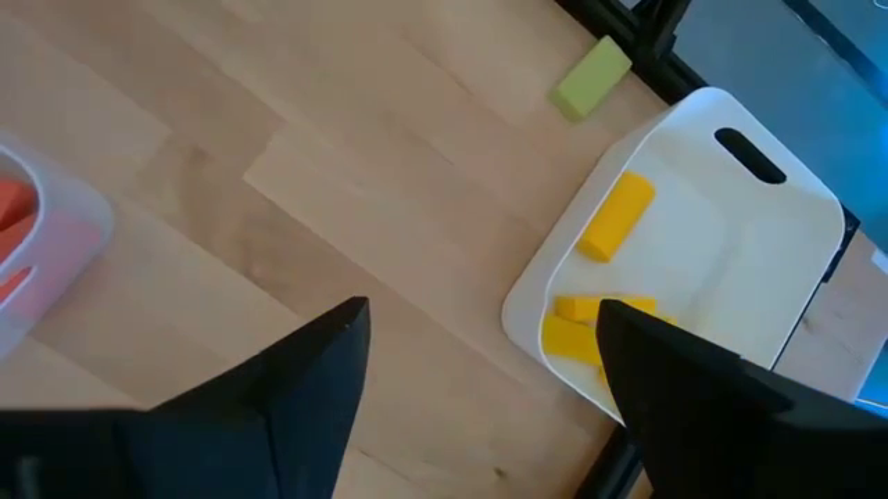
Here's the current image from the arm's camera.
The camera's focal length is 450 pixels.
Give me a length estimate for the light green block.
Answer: close to 6.5 centimetres
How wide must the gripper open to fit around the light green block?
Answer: Maybe 3.0 centimetres.
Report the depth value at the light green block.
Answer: Roughly 32.7 centimetres from the viewpoint.
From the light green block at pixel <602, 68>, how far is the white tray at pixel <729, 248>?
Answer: Around 16.8 centimetres.
